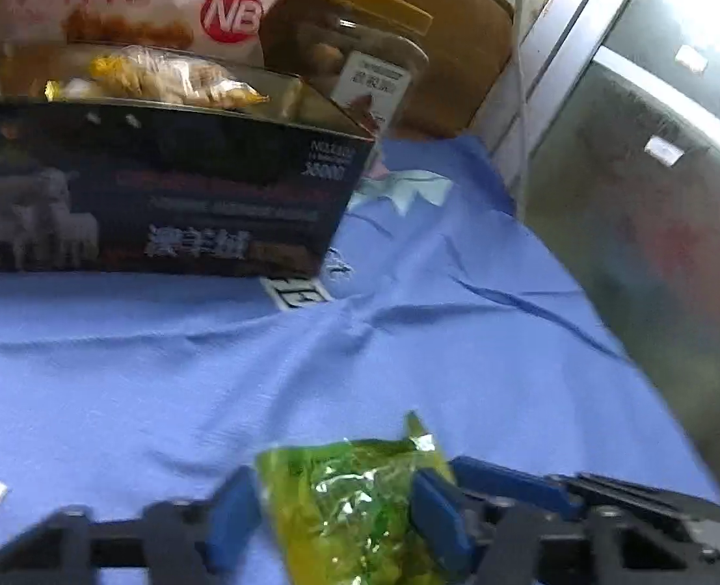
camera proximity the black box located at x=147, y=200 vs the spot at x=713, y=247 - the black box located at x=147, y=200
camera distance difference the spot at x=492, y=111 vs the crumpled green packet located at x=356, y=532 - 439 mm
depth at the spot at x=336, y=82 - 335 mm
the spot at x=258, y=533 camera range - 134 mm
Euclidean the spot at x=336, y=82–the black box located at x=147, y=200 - 195 mm
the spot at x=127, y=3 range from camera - 235 mm
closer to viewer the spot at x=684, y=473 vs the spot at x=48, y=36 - the spot at x=48, y=36
